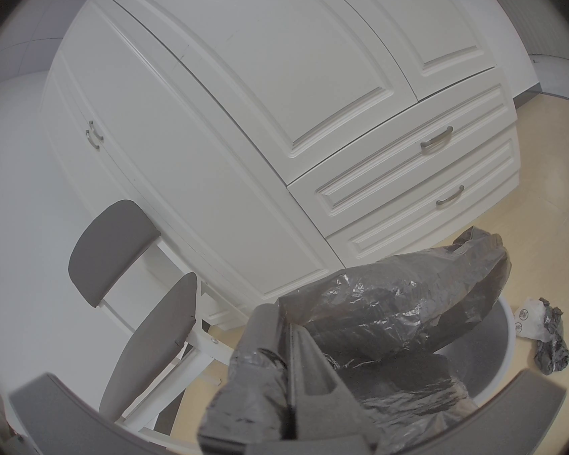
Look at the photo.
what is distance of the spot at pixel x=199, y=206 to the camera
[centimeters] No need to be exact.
49cm
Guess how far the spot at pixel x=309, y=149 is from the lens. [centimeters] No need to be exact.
39cm
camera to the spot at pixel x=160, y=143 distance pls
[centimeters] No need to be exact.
40cm
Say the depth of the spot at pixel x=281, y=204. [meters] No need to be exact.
0.47m
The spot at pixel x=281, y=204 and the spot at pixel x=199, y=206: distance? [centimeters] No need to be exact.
25cm
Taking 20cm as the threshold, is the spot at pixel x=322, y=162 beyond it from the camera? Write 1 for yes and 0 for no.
1
